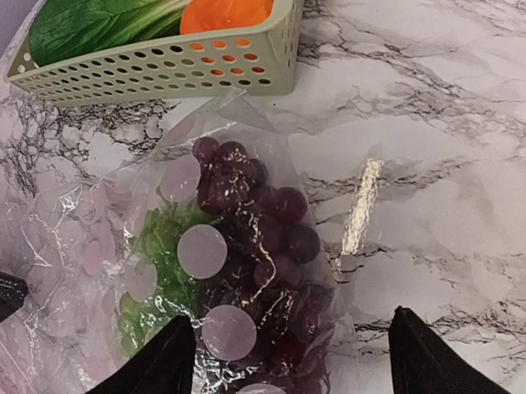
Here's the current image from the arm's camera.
- In a left-to-right mirrored copy of this picture, which half holds the bok choy at column 124, row 5: left or right?
1. left
2. right
- 2.
- Would shifting the gripper to the right, as the camera sees it, shrink its sideways misalignment with the bok choy at column 124, row 5?
1. yes
2. no
- 2.
- Which direction, right or left, in the camera's frame, would you tell someone to slide the bagged fake food at column 199, row 233 so it sits level with the gripper side to side?
1. left
2. right
- 2.
